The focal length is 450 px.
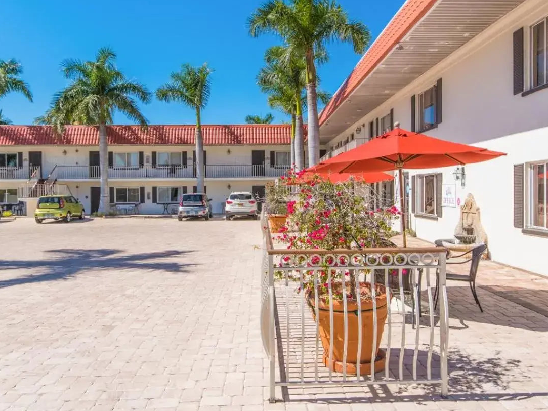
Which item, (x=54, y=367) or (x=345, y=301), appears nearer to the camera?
(x=345, y=301)

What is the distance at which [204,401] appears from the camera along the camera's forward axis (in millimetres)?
3899

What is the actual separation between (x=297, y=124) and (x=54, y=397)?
20.2 metres

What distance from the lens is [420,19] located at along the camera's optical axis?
30.4 ft

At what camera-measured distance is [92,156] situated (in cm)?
3452

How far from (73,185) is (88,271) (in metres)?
26.5

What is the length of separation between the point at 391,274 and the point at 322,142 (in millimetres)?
30847

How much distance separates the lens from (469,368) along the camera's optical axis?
445cm

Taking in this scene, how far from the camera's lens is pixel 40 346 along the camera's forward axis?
17.5 ft

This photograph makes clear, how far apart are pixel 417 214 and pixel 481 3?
7.98 metres

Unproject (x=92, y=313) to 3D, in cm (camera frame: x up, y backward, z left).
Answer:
(-161, -679, 272)

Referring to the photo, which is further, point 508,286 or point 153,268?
point 153,268

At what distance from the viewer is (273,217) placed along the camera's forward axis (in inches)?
663

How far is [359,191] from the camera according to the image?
5.10m

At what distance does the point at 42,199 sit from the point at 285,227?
2590cm

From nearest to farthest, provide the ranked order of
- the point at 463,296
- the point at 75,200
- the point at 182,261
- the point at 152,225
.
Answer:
1. the point at 463,296
2. the point at 182,261
3. the point at 152,225
4. the point at 75,200

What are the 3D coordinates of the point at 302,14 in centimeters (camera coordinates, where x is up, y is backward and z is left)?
(798, -1850, -121)

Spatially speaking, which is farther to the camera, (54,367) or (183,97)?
(183,97)

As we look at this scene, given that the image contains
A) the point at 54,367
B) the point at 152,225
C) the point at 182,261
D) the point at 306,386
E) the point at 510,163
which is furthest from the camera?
the point at 152,225

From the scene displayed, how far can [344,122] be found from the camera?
81.3 ft

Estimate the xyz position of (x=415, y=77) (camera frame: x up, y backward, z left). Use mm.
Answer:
(4198, -14563, -4648)

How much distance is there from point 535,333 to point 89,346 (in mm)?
5325

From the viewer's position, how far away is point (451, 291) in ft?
25.3
